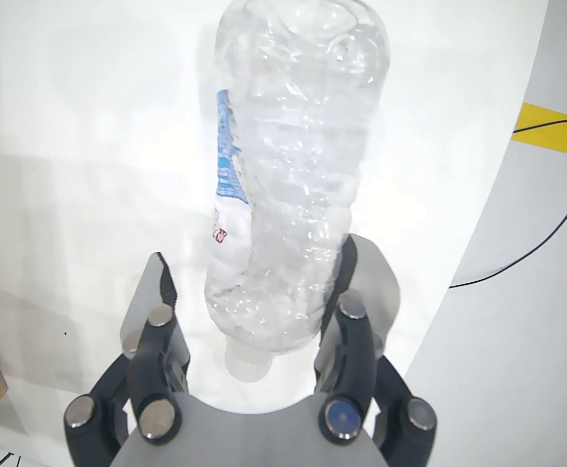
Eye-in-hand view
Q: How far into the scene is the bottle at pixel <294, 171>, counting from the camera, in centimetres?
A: roughly 8.4 centimetres
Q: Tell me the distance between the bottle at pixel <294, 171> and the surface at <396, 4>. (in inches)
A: roughly 4.3 inches
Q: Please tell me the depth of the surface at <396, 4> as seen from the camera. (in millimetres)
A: roughly 117 millimetres
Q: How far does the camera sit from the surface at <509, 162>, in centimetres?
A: roughly 68.1 centimetres
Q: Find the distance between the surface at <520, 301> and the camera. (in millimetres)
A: roughly 822 millimetres
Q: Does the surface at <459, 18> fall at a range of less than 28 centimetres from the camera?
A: yes
